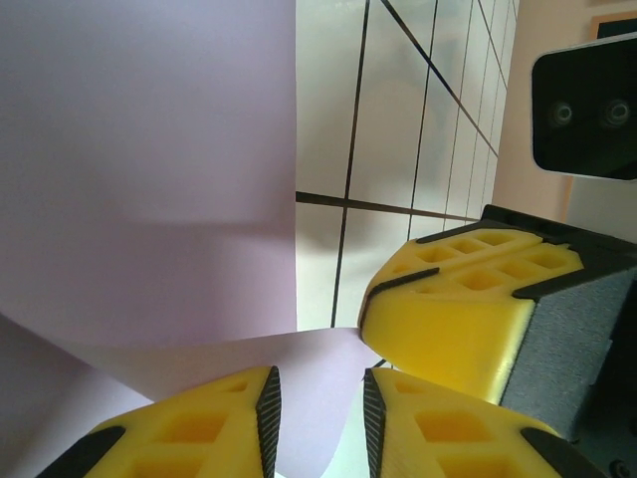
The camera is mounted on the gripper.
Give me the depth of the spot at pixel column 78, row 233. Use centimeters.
8.2cm

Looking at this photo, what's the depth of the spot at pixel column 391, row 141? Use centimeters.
22.4cm

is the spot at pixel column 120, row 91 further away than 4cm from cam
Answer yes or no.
yes

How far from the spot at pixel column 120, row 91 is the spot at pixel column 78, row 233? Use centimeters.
3.2cm

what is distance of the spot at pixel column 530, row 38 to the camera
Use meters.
0.643m

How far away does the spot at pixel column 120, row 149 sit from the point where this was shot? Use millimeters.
87mm

